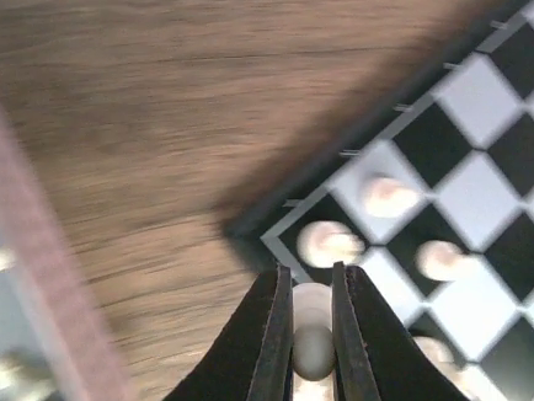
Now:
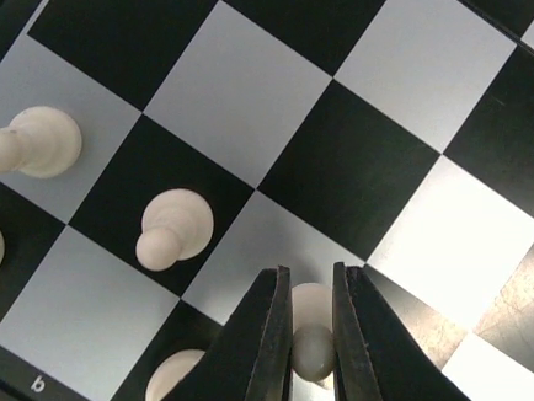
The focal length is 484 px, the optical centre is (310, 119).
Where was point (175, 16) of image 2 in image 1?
[459, 152]
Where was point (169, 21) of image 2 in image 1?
[456, 153]
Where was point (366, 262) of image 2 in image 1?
[526, 309]
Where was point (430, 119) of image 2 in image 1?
out of view
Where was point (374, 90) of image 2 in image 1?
out of view
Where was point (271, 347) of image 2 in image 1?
on the gripper
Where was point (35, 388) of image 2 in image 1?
hidden
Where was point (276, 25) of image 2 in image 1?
[504, 170]
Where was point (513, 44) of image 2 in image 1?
out of view
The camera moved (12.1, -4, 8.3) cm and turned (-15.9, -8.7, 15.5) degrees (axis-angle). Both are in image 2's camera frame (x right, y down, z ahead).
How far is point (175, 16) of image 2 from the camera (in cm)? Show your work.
In image 1: (459, 152)
Lens distortion: small
Corrected for the turn = (459, 152) rotated by (15.9, 8.7, -15.5) degrees = (535, -41)
Disparity in x = 535 - 175 = 360 px
Pixels from centre = 535 - 310 = 225 px
Depth = (focal length × move right - pixels from centre × move ahead) / disparity = (484 × 12.1 - 225 × 8.3) / 360 = (5856.4 - 1867.5) / 360 = 3988.9 / 360 = 11.1 cm
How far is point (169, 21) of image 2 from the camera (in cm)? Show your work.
In image 1: (456, 153)
Lens distortion: small
Corrected for the turn = (456, 153) rotated by (15.9, 8.7, -15.5) degrees = (532, -39)
Disparity in x = 532 - 169 = 363 px
Pixels from centre = 532 - 310 = 222 px
Depth = (focal length × move right - pixels from centre × move ahead) / disparity = (484 × 12.1 - 222 × 8.3) / 363 = (5856.4 - 1842.6) / 363 = 4013.8 / 363 = 11.1 cm
